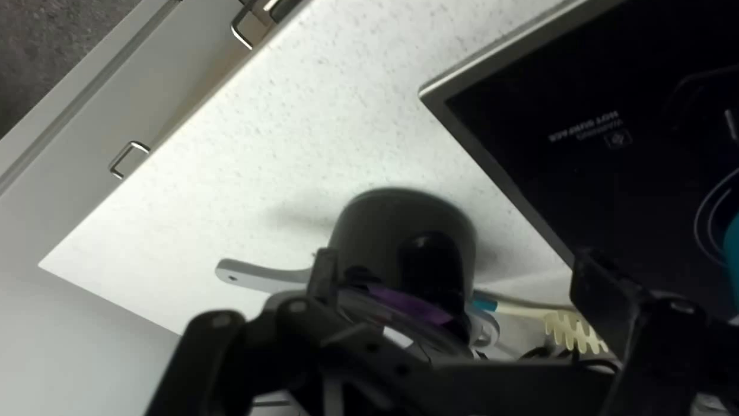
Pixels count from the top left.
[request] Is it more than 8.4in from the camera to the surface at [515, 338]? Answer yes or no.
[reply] yes
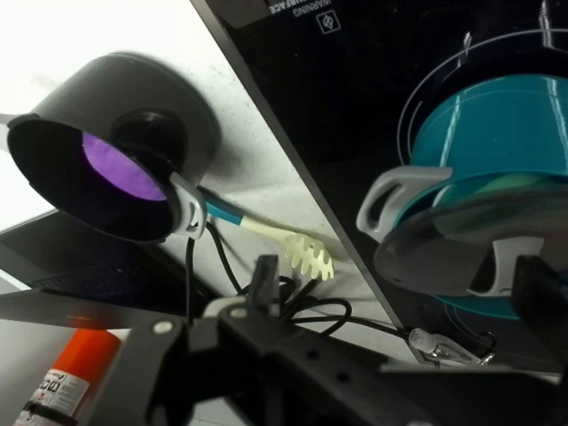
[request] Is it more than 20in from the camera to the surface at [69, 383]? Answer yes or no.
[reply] yes
